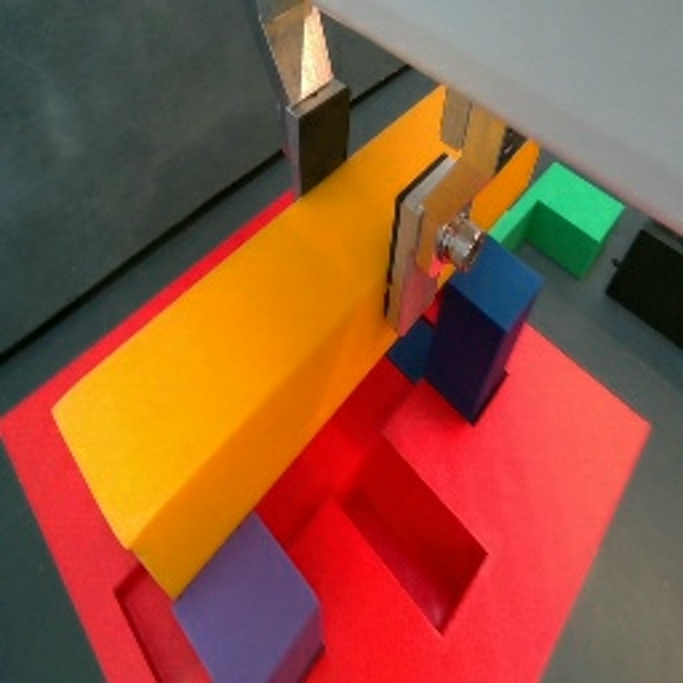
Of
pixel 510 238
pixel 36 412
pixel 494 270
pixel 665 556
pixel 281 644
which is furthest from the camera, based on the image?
pixel 510 238

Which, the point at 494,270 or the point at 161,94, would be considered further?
the point at 161,94

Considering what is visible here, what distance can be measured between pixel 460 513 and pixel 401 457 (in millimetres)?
32

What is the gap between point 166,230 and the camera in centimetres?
33.7

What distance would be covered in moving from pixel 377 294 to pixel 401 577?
13.9 cm

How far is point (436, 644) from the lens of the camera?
16.1 centimetres

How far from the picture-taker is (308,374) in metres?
0.11

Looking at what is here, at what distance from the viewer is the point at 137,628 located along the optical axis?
17.2cm

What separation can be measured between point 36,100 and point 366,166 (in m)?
0.27

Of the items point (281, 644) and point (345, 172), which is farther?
point (345, 172)

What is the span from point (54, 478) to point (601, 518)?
248 mm

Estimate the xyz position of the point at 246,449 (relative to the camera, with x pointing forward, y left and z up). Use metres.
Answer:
(0.107, 0.022, -0.020)

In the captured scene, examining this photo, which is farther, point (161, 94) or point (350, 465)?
point (161, 94)

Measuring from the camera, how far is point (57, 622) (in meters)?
0.21

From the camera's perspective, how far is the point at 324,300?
0.392 ft

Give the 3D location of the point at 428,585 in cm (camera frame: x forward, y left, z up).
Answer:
(21.5, -4.9, -9.4)

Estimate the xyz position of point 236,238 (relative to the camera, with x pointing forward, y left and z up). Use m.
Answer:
(0.264, 0.062, 0.050)

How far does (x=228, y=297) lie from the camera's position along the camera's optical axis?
0.390 ft

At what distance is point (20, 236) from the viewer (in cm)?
28.5

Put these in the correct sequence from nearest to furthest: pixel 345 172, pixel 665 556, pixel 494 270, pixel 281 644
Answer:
1. pixel 281 644
2. pixel 345 172
3. pixel 494 270
4. pixel 665 556

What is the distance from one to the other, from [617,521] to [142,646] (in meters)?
0.25

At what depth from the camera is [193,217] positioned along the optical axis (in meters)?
0.36

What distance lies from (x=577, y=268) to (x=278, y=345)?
29.8cm
